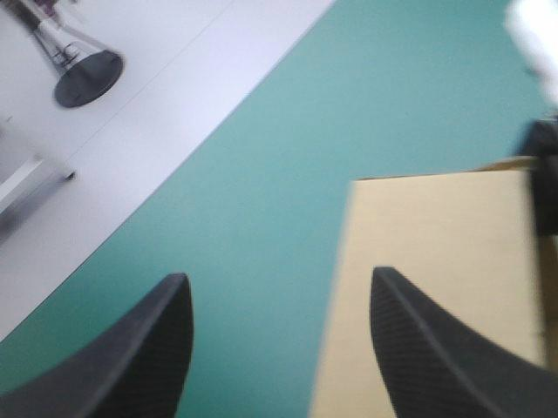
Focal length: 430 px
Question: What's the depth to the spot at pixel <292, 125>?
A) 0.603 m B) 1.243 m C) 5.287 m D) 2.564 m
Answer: A

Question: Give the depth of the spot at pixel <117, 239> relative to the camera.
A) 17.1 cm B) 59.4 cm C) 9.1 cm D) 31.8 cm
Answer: B

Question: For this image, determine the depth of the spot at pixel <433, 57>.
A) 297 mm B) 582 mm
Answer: B

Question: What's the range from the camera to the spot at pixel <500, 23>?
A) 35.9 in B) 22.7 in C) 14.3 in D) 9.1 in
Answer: B

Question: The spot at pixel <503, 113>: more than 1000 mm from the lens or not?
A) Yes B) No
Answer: B

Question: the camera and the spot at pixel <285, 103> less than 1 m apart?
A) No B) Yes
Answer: B

